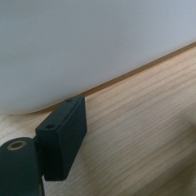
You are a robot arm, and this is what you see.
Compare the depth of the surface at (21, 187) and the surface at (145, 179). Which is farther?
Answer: the surface at (145, 179)
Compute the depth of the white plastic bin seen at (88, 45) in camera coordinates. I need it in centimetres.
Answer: about 8.3 centimeters
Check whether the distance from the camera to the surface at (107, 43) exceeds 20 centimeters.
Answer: nope
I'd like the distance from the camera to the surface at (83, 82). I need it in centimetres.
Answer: about 10.2 centimeters
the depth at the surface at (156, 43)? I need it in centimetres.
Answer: about 10.1 centimeters
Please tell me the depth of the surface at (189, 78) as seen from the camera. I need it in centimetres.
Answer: about 11.6 centimeters
